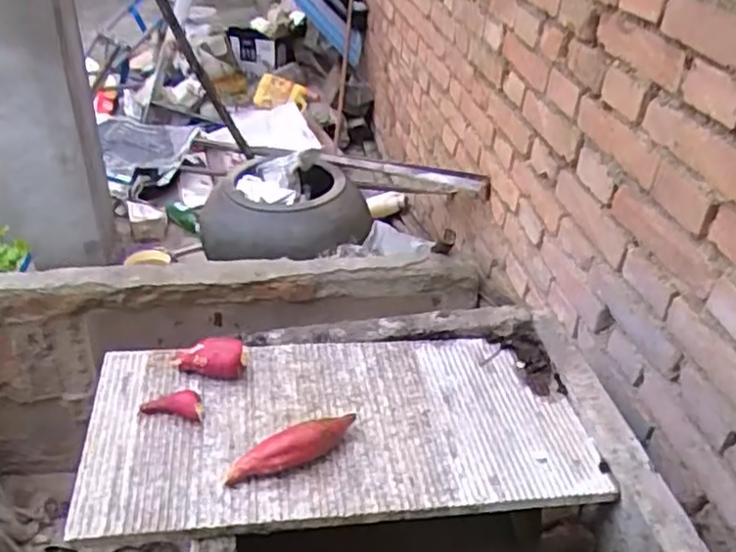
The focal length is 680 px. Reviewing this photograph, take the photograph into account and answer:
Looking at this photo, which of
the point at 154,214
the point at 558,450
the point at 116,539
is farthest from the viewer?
the point at 154,214

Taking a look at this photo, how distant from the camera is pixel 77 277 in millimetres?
1369

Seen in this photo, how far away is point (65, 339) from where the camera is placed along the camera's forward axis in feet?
4.65

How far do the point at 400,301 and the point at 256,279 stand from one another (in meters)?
0.32

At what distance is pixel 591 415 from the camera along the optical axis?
84.1 cm

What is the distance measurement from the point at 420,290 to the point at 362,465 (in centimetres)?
73.8

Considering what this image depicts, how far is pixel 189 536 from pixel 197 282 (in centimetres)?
74.6

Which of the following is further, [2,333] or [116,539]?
[2,333]

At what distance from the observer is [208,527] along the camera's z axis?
2.268 feet

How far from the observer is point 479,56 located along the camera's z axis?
176.3cm

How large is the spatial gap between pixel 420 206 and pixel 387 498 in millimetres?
1470

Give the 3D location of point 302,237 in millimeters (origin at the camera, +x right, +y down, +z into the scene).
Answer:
(-167, -99, 1734)

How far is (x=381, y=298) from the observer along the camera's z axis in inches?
57.82

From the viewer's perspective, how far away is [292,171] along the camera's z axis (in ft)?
6.41

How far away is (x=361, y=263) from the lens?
4.788 ft

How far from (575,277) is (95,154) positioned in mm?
1448

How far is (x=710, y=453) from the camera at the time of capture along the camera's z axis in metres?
0.82

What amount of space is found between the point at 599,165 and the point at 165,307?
90.7 cm

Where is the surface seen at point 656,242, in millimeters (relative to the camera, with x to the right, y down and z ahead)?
(386, -45, 904)

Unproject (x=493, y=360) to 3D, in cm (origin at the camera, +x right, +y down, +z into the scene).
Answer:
(17.4, 11.7, 93.4)

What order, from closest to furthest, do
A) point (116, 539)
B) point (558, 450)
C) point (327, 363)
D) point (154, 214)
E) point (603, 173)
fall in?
point (116, 539) < point (558, 450) < point (327, 363) < point (603, 173) < point (154, 214)

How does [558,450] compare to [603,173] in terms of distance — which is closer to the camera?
[558,450]
